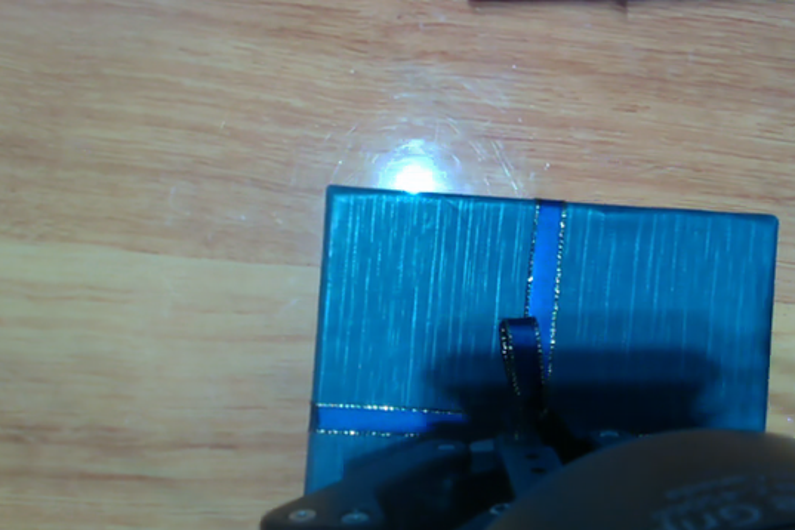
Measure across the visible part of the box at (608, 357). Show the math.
True size ≈ 15.1 cm
Opposite edges: (317, 338), (767, 368)
Apparent size = √((767 - 317)² + (368 - 338)²) = 451 px
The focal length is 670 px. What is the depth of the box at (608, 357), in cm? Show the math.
Depth = focal length · true size / apparent size = 670 · 15.1 / 451 = 22.4 cm
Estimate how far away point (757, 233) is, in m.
0.23
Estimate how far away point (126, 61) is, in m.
0.31
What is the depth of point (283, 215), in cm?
30.5
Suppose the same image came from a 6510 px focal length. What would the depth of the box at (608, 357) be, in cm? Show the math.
Depth = focal length · true size / apparent size = 6510 · 15.1 / 451 = 218.0 cm
